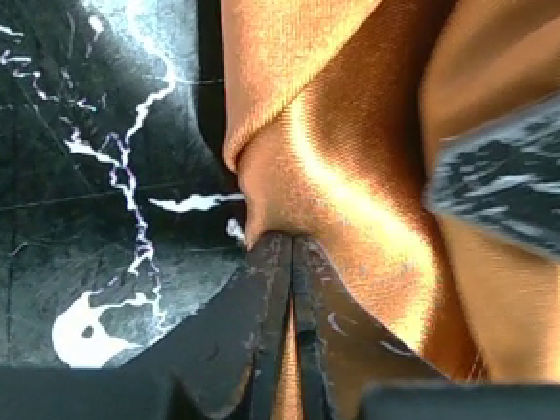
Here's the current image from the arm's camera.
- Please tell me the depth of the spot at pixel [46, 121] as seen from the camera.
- 124 millimeters.
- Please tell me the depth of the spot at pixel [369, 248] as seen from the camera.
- 143 millimeters.
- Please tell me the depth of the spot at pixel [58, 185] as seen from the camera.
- 129 millimeters.
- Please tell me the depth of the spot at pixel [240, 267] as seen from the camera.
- 123 millimeters.
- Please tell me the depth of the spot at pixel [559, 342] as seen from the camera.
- 136 millimeters.
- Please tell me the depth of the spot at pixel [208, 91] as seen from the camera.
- 134 millimeters.
